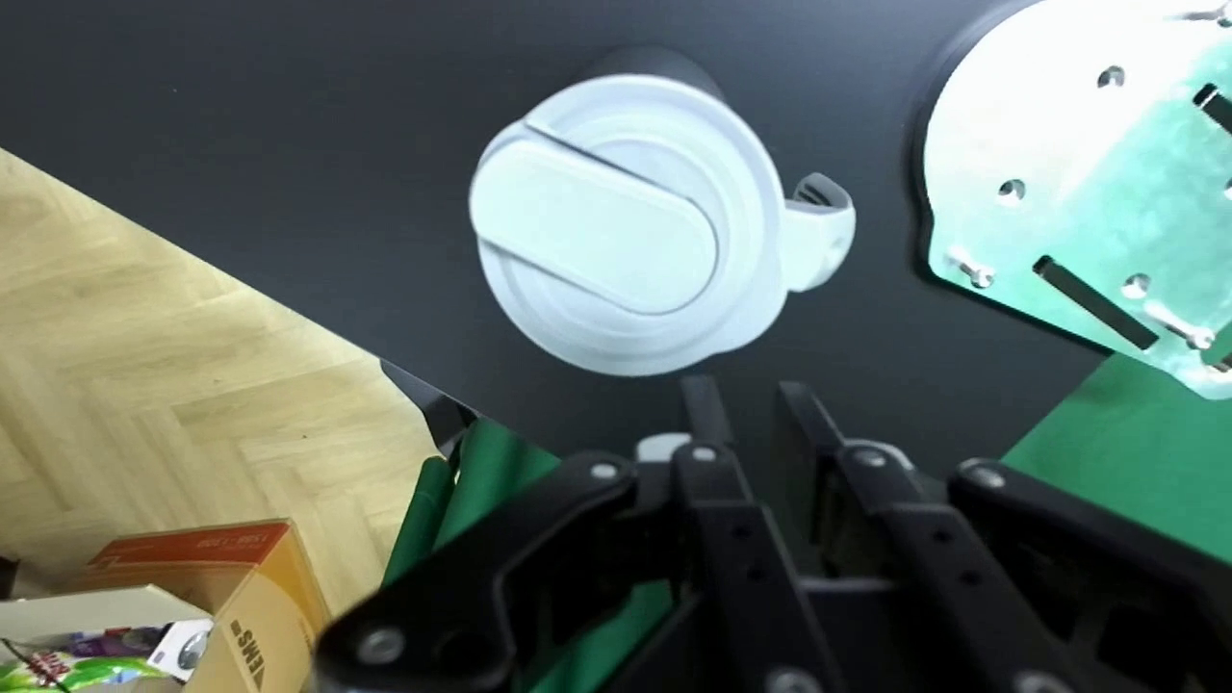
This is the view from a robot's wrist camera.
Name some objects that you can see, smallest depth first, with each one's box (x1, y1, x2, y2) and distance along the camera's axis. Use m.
1. white lidded mug: [469, 47, 856, 376]; 0.194 m
2. metal plate: [922, 0, 1232, 398]; 0.395 m
3. green fabric roll: [1004, 356, 1232, 561]; 0.504 m
4. green fabric roll: [382, 457, 453, 585]; 0.768 m
5. cardboard box: [0, 521, 327, 693]; 1.365 m

